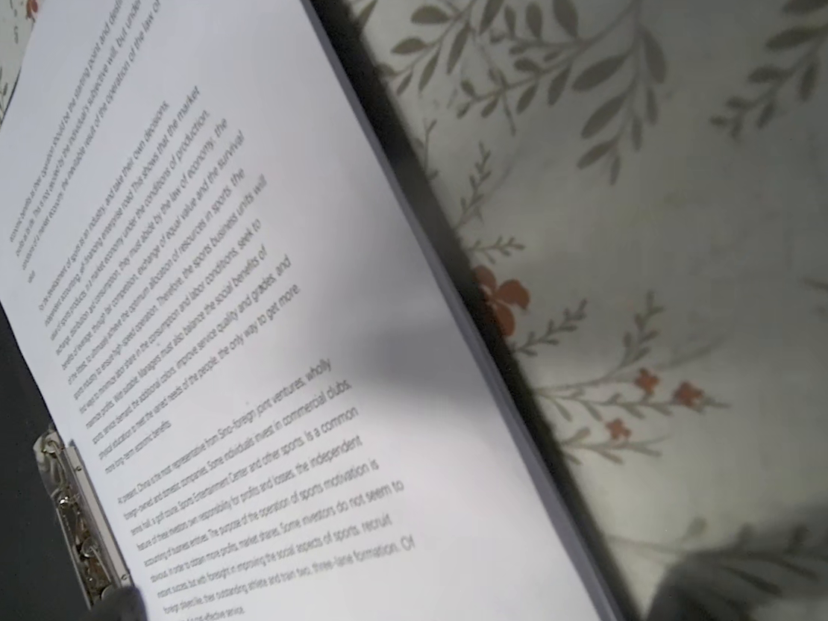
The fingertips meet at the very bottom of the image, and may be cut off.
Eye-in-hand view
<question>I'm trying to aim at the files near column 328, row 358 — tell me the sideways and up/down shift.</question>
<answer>1.7 cm left and 2.4 cm up</answer>
